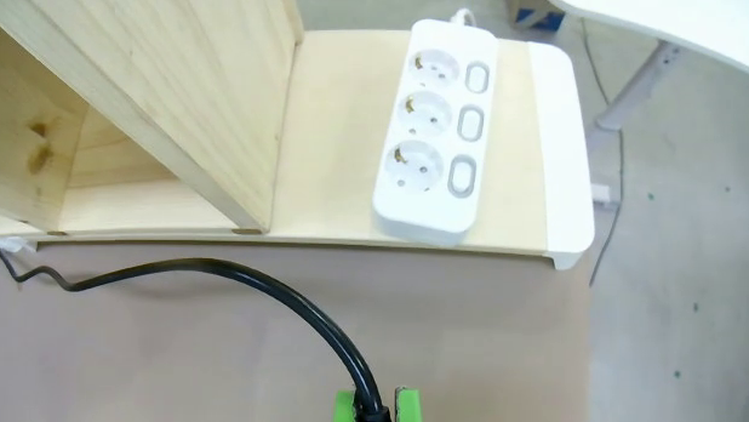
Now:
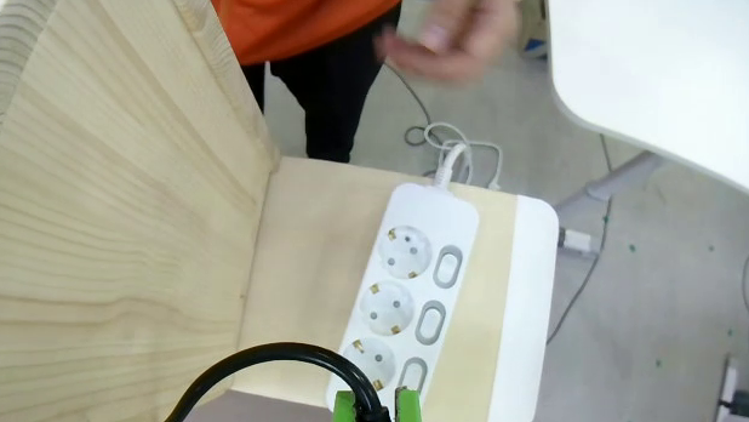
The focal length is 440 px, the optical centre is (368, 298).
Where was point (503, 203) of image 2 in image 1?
[517, 53]
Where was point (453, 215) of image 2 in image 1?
[472, 42]
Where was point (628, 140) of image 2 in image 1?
[621, 24]
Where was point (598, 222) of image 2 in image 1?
[614, 173]
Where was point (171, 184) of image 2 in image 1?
out of view
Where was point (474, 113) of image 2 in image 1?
hidden
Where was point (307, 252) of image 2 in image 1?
[337, 101]
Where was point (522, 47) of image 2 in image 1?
[514, 20]
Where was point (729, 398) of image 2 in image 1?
out of view
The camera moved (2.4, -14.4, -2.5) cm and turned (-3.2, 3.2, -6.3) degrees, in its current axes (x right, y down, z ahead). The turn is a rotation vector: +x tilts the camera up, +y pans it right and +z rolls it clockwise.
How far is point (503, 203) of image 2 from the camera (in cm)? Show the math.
Match in image 1: (517, 53)
Lens distortion: too large to triangulate
Depth by eye ≈ 35.4 cm
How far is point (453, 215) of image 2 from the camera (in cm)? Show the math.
Match in image 1: (472, 42)
Lens distortion: too large to triangulate
Depth by eye ≈ 31.2 cm
